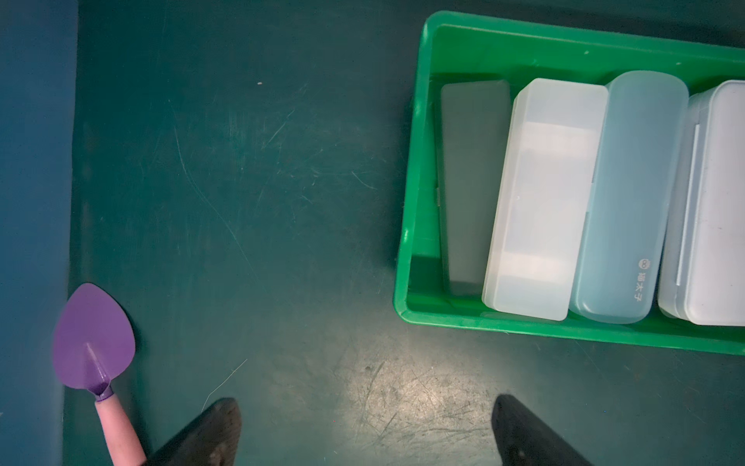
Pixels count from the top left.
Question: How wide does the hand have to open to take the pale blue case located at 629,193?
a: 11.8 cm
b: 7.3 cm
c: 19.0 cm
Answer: b

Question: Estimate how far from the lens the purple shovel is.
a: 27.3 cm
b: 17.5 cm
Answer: a

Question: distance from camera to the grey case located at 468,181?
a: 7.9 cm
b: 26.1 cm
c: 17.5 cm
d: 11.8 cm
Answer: b

